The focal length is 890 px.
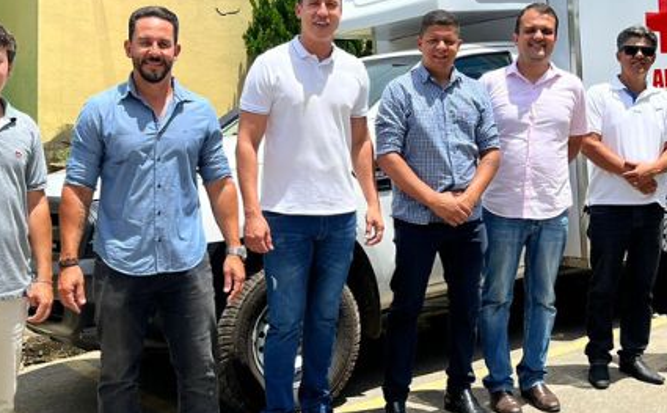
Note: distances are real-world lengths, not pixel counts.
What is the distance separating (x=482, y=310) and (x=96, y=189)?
1930mm

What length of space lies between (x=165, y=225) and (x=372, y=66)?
237cm

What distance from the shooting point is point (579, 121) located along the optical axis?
441 centimetres

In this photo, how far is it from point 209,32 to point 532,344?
29.2ft

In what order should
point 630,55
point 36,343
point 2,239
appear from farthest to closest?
point 36,343 → point 630,55 → point 2,239

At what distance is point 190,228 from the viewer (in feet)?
11.4

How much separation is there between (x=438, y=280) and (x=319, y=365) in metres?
1.08

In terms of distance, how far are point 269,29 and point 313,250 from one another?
29.1 ft

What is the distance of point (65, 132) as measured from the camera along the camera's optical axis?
447 inches

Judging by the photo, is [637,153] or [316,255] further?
[637,153]

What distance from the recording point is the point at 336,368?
4449 millimetres

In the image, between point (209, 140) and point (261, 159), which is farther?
point (261, 159)

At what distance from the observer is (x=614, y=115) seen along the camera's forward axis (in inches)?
182

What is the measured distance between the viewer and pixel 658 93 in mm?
4681

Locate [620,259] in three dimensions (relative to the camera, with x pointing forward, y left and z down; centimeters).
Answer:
(468, -152, 28)

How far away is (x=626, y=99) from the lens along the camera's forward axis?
4.63m

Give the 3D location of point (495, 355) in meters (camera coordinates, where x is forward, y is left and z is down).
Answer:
(4.41, -0.80, 0.73)

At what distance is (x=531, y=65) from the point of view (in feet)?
14.1

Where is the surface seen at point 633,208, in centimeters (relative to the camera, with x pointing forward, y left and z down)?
(459, -156, 1)

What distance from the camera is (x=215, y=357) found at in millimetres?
3898

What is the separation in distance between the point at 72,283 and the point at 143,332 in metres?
0.33

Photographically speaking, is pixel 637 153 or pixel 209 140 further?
pixel 637 153

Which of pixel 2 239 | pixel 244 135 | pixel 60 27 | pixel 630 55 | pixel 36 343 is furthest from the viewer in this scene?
pixel 60 27
